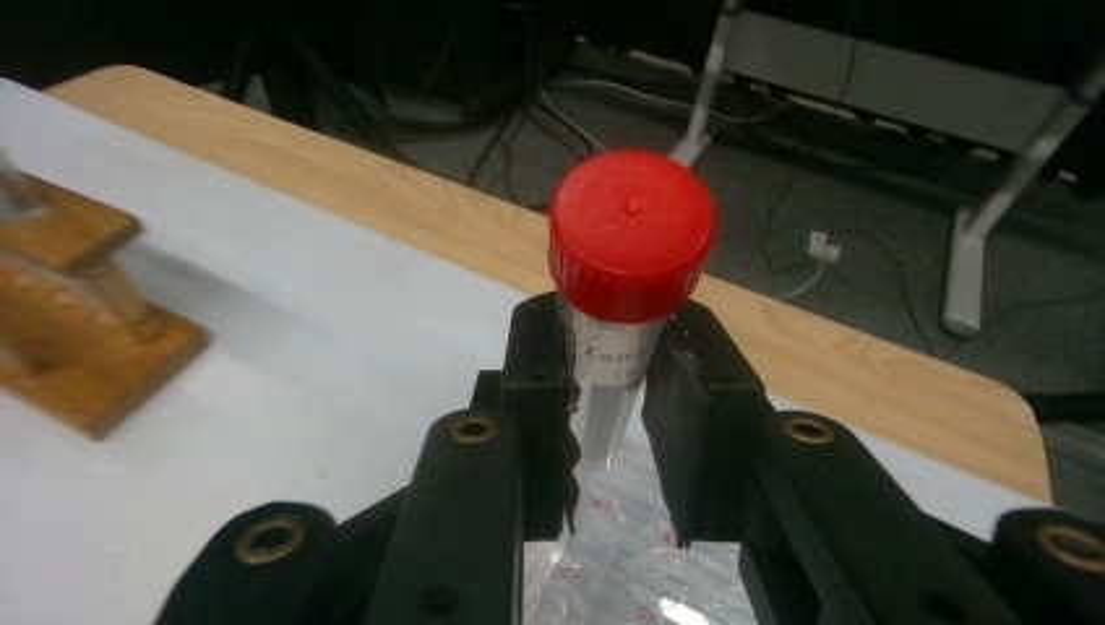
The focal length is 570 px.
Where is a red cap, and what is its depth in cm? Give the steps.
Pixel: (631, 217)
Endpoints: (633, 152), (633, 321)
Apparent size = 321 − 152 = 169 px
Actual size ≈ 1.9 cm
Distance from the camera = focal length × actual size ÷ apparent size = 570 × 1.9 ÷ 169 = 6.4 cm
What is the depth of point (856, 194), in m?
1.553
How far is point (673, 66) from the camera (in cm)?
199.7
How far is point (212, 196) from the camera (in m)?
0.388
